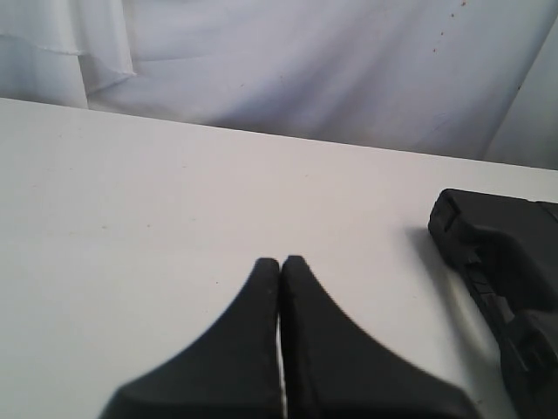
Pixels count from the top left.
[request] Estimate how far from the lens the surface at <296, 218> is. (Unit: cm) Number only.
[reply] 49.4
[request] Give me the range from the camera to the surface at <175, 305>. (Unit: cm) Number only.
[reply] 36.0
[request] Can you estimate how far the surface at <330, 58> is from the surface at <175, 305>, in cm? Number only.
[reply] 56.9
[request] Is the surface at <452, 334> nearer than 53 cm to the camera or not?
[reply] Yes.
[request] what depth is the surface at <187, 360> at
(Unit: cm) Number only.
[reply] 6.6
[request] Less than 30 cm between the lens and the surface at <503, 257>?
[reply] No.
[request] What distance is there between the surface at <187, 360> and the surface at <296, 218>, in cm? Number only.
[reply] 42.9
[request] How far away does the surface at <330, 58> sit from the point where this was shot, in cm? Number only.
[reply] 78.2
